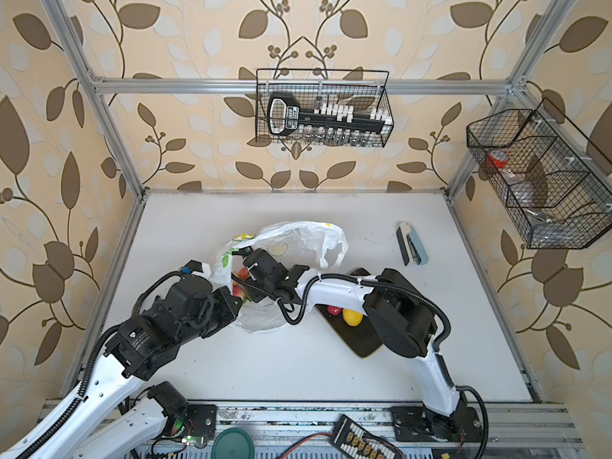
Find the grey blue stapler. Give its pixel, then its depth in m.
(409, 243), 1.043 m
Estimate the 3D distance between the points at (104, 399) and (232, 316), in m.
0.236
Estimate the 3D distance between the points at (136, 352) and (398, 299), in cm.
44.0
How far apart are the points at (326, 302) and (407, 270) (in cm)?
48.0
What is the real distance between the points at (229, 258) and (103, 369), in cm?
32.4
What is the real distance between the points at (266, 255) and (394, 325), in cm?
32.2
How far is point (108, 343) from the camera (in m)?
0.482
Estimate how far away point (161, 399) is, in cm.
65.6
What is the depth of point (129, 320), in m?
0.518
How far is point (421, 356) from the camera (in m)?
0.545
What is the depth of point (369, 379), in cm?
82.0
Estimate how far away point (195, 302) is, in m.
0.524
